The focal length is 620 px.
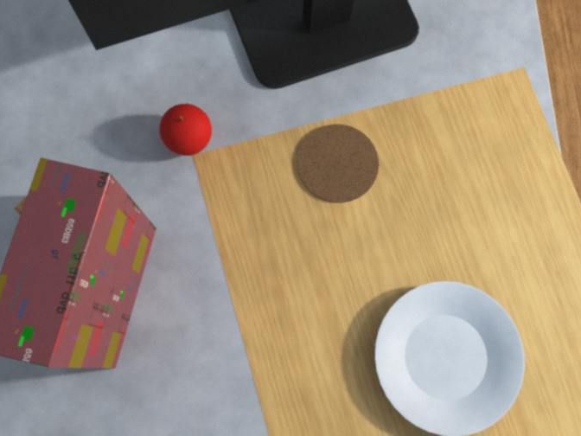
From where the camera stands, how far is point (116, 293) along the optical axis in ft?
2.034

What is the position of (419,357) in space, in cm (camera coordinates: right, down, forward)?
(14.5, 15.7, 69.1)

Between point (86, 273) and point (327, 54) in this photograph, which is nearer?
point (86, 273)

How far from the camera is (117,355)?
67.8 cm

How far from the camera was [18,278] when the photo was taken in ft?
1.637

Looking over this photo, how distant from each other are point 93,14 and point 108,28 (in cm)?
3.1

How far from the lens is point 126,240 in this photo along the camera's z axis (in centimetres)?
61.4

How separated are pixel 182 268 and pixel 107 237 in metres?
0.170

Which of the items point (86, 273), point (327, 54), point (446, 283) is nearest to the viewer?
point (86, 273)

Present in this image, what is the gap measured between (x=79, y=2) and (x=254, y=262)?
0.328m

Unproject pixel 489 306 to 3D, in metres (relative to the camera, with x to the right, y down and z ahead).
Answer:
(0.225, 0.100, 0.693)

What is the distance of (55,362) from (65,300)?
0.161ft

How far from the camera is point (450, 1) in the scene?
806mm

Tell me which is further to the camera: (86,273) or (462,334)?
(462,334)

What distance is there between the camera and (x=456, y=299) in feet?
2.293

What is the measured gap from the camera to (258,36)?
0.775 metres

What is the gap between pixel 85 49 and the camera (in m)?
0.775

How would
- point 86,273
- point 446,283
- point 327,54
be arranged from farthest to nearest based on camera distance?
point 327,54, point 446,283, point 86,273

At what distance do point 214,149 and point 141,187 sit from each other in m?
0.098

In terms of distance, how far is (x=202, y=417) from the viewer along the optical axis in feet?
2.214

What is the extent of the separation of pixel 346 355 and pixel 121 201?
11.91 inches

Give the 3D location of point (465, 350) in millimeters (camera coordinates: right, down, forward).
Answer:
(198, 150, 694)
